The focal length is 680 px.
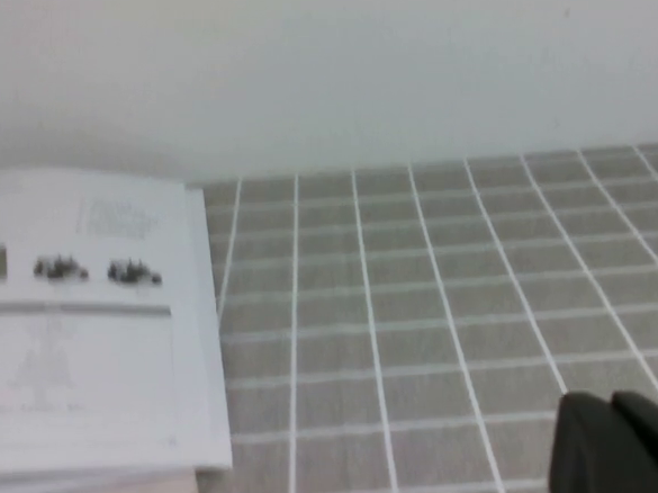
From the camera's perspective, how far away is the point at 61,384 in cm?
34.7

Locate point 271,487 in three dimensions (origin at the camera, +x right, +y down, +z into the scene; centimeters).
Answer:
(-2.8, 11.7, 33.0)

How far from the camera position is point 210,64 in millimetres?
546

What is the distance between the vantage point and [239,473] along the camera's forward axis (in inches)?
13.31

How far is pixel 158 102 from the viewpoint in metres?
0.562

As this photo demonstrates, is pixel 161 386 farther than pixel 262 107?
No

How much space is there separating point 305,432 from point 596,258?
25.1 cm

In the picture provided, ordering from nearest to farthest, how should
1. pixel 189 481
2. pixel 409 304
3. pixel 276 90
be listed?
1. pixel 189 481
2. pixel 409 304
3. pixel 276 90

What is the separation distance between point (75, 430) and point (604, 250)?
0.364 metres

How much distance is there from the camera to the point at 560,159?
0.604 meters

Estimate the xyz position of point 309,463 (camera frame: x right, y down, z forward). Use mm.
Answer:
(-10, 108, 341)

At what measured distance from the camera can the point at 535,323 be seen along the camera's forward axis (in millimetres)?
423

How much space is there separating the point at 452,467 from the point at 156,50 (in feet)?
1.256

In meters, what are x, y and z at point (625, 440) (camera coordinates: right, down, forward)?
(0.041, 0.027, 0.095)

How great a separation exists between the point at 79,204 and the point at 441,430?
29.7 centimetres

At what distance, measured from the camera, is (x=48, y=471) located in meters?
0.321

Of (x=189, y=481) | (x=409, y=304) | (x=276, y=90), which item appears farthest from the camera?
(x=276, y=90)

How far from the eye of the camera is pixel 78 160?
58.6 cm

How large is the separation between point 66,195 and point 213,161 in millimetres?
140

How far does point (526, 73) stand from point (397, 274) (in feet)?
0.735

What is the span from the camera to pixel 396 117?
58.5 centimetres

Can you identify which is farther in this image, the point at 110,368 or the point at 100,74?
the point at 100,74

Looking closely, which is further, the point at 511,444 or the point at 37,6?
the point at 37,6
